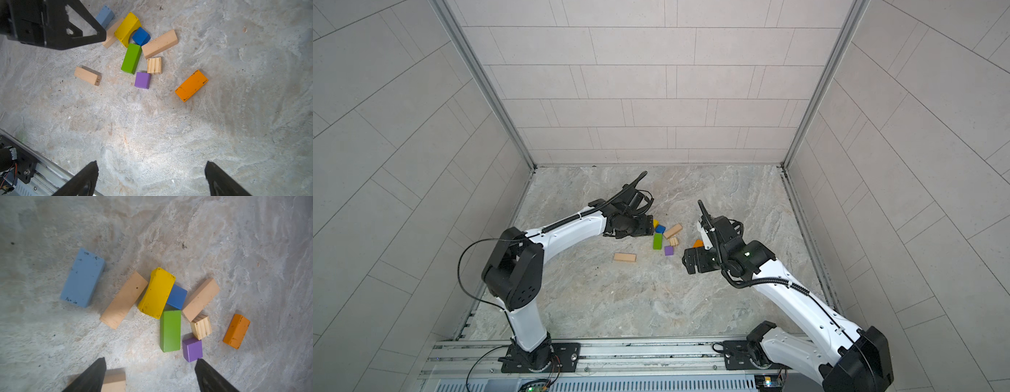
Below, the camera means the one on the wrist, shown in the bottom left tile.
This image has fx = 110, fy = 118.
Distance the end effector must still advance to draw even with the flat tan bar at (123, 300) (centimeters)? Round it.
I'd say 7 centimeters.
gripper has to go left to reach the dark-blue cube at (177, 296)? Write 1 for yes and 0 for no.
0
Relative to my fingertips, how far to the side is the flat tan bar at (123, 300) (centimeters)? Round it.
3 centimeters to the left, approximately.
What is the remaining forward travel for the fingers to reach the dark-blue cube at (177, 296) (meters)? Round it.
Still 0.09 meters.
